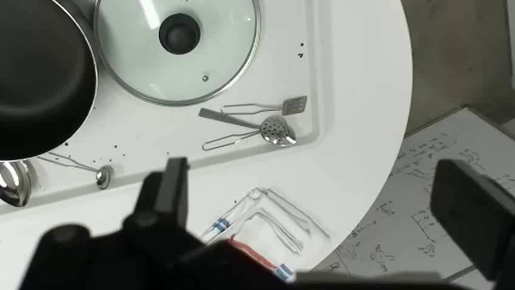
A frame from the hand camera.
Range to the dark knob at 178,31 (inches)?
Roughly 24 in.
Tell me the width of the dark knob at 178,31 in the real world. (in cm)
Roughly 6 cm.
